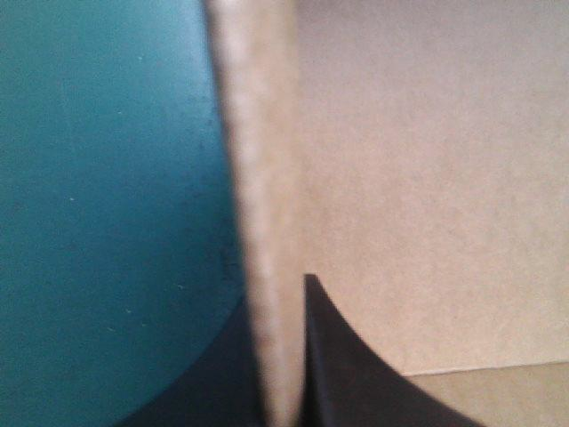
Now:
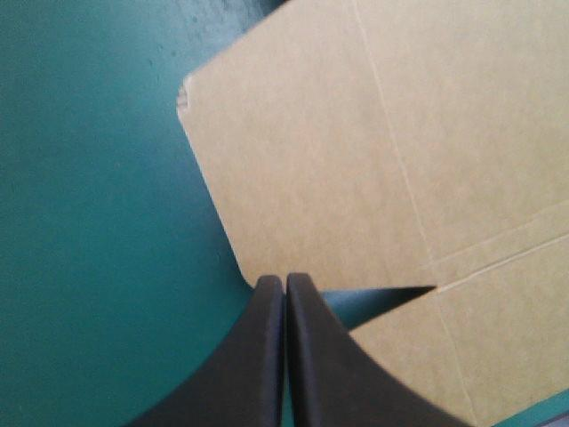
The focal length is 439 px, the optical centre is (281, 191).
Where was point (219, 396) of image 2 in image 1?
on the gripper
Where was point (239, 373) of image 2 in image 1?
on the gripper
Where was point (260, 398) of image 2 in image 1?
on the gripper
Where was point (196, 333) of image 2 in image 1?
out of view
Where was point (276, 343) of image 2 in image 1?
on the gripper
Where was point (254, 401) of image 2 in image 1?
on the gripper
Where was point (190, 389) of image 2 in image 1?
on the gripper
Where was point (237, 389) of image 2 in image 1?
on the gripper
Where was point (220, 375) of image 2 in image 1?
on the gripper
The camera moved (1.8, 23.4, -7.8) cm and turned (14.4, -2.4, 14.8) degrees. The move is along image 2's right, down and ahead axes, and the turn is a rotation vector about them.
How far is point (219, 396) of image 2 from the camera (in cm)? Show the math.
In image 1: it moves with the camera, so can't triangulate
Depth ≈ 6.5 cm
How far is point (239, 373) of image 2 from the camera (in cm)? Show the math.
In image 1: it moves with the camera, so can't triangulate
Depth ≈ 7.3 cm
